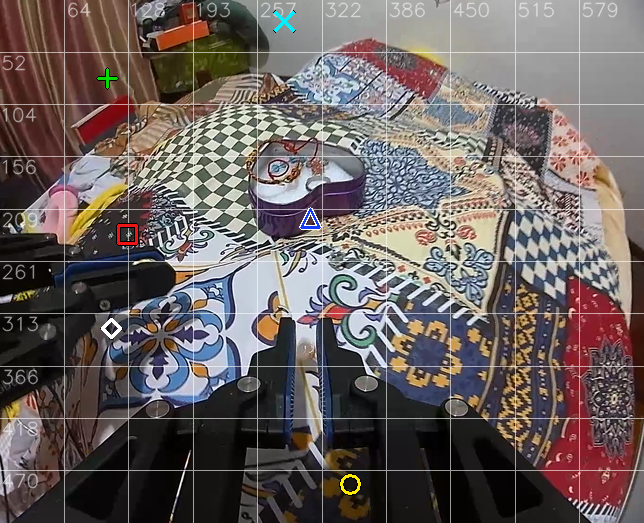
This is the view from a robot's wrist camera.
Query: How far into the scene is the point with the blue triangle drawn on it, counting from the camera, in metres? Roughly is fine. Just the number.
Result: 0.23
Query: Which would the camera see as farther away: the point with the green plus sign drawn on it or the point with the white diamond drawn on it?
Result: point with the green plus sign drawn on it
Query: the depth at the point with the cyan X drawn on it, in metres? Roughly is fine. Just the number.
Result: 1.18
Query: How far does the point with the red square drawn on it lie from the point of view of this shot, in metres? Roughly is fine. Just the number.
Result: 0.22
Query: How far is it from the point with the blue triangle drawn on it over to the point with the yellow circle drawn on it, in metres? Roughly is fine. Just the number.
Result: 0.19
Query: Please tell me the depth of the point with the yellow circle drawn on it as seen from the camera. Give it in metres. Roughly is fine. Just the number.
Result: 0.09
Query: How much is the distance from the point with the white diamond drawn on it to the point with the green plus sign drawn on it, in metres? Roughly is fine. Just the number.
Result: 1.85
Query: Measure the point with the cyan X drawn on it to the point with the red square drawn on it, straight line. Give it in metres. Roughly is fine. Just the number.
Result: 1.61
